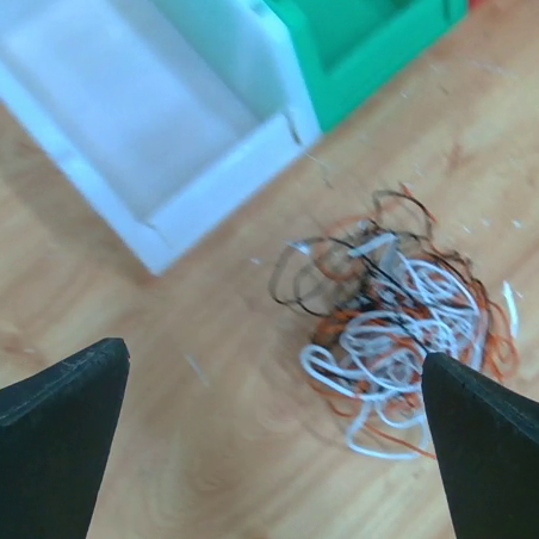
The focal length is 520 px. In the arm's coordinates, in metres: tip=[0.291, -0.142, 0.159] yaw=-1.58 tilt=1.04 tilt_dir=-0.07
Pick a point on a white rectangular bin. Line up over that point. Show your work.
White rectangular bin: pixel (152, 88)
Going straight down, the gripper lands at: (247, 366)
Offset right in the picture ≈ -0.061 m
Offset up in the picture ≈ 0.161 m
Picture right, in the arm's axes = (cos(yaw), sin(yaw)) = (cos(-1.58), sin(-1.58)) = (-0.009, -1.000)
Picture up, in the arm's axes = (-sin(yaw), cos(yaw)) = (1.000, -0.009)
Move = offset right · picture right + offset up · picture up = -0.061 · (-0.009, -1.000) + 0.161 · (1.000, -0.009) = (0.162, 0.060) m
New position = tip + move = (0.291, -0.142) + (0.162, 0.060) = (0.453, -0.082) m
Distance to move = √(0.162² + 0.060²) = 0.173 m
Lined up before the move (within 0.02 m)? 0.173 ≥ 0.02, so no
